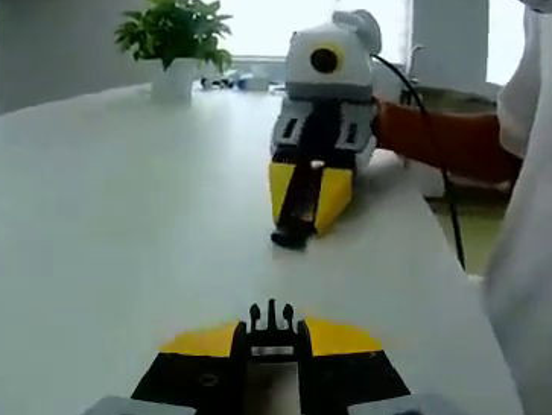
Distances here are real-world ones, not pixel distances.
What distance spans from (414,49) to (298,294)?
7.082 ft

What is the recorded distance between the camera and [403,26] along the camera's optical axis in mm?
1894

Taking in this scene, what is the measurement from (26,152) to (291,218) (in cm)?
39.4

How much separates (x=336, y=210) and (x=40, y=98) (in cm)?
350.3

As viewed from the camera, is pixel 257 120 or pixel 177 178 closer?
pixel 177 178

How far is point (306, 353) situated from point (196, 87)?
48.86 inches

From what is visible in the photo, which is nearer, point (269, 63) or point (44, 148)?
point (44, 148)

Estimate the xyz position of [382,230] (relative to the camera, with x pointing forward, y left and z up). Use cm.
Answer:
(22.7, -7.8, -1.8)

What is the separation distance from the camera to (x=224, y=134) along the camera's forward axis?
0.473 meters

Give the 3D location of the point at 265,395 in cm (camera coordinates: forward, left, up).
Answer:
(10.7, 0.3, -7.2)

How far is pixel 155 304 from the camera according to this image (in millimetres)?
144

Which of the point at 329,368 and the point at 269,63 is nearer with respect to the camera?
the point at 329,368

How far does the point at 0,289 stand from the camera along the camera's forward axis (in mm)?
121

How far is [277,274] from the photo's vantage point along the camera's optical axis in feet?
0.580

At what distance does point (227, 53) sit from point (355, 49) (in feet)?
2.560

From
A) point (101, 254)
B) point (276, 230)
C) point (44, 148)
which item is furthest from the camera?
point (44, 148)

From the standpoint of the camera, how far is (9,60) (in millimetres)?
2356

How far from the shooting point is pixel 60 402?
82mm

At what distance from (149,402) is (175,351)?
0.080 feet

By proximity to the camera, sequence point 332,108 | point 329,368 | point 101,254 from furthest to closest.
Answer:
1. point 332,108
2. point 101,254
3. point 329,368

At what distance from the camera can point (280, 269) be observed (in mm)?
181

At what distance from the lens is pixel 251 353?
0.111 m

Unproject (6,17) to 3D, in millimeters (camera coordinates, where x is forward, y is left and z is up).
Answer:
(2151, 3044, 2025)
